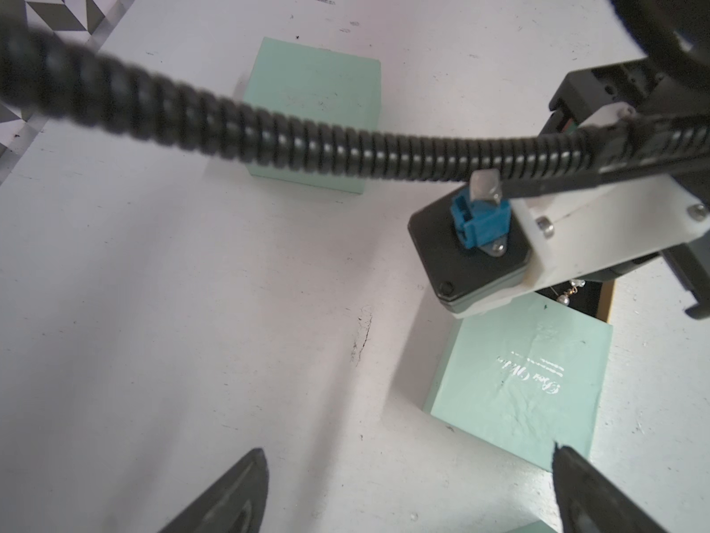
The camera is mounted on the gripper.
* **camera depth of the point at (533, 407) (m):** 0.155
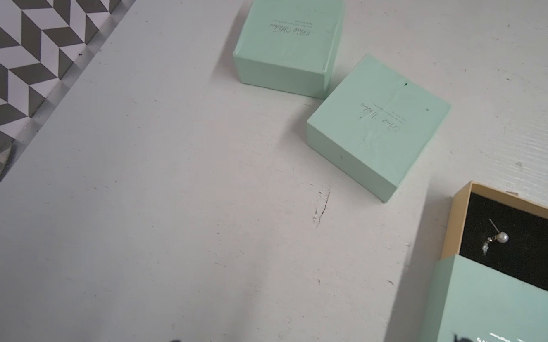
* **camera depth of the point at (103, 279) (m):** 0.232
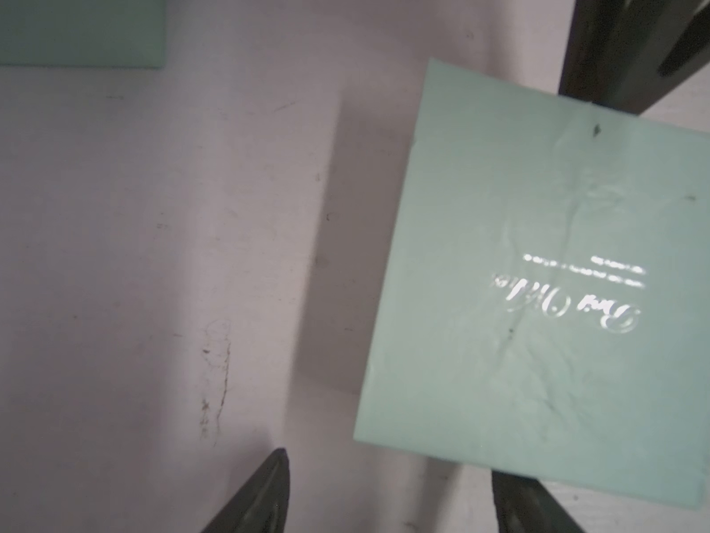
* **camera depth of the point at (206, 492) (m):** 0.099
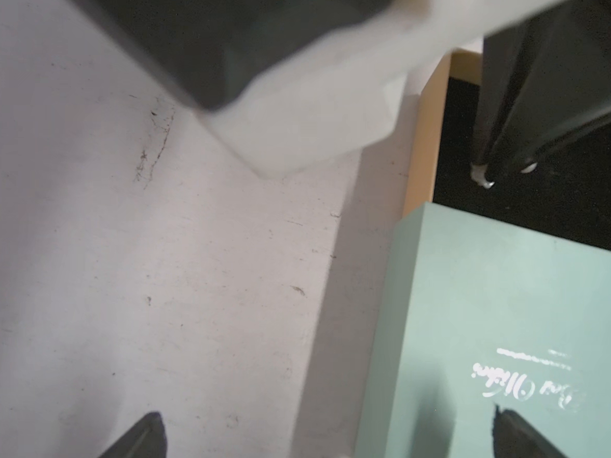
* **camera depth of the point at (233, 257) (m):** 0.139
